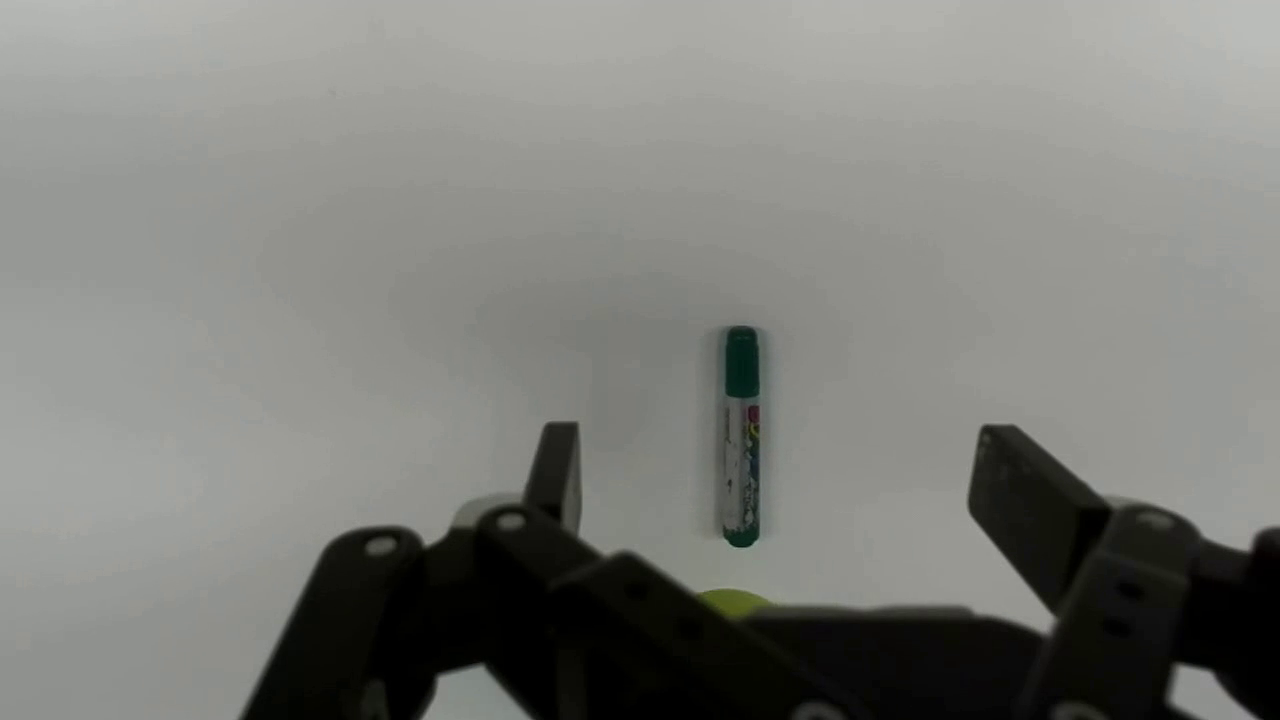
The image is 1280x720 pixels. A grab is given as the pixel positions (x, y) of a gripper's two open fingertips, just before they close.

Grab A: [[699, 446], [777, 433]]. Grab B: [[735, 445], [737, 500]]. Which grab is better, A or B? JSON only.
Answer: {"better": "A", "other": "too_narrow"}

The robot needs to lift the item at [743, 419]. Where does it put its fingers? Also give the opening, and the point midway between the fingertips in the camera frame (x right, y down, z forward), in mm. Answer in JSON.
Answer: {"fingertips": [[702, 436], [774, 433]], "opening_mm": 38, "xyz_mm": [50, 37, 384]}

